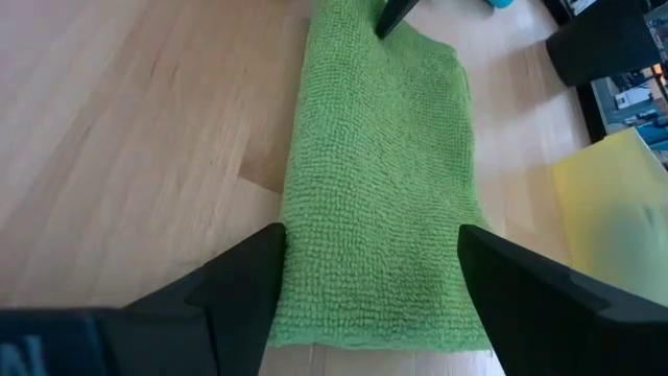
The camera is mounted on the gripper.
- the green cloth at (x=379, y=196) ahead of fingertips along the approach axis (centimetres): 1.6
- wrist-cam end effector alignment to the green cloth (centimetres; positive means right and down): 0.6, -1.0
